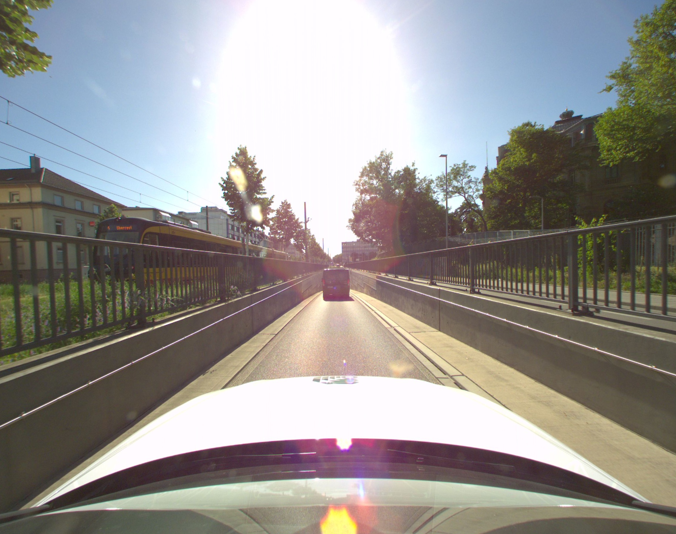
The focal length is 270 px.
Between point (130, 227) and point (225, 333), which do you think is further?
point (130, 227)

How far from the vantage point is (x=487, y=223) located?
37763 millimetres

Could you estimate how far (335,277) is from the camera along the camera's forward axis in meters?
19.8

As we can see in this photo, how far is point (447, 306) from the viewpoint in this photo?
667 centimetres

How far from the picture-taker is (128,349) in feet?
9.19

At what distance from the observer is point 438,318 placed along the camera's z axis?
7.20 metres

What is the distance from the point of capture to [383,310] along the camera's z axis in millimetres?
11462

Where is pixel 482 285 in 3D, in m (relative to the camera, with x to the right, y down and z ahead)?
(2.87, 0.36, 5.56)

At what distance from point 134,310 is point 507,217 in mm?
38790

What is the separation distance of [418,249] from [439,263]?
31458 millimetres

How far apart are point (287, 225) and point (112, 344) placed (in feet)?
66.5

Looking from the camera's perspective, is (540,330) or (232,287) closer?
(540,330)

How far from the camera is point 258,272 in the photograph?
8.62 meters

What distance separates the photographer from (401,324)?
27.1 feet

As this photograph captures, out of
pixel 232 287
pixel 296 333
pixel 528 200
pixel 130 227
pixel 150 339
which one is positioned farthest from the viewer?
pixel 528 200

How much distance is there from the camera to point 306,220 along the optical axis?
125 ft

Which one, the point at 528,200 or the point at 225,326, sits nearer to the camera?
the point at 225,326

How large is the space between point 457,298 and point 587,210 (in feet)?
153

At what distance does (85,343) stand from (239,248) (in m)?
21.3

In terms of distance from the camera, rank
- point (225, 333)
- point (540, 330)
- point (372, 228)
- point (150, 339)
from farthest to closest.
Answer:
point (372, 228) → point (225, 333) → point (540, 330) → point (150, 339)

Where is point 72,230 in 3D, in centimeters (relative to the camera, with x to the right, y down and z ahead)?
(-3735, -505, 3779)

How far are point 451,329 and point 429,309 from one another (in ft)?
4.71

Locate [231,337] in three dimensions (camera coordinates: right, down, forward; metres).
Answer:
(-2.21, 1.43, 5.64)
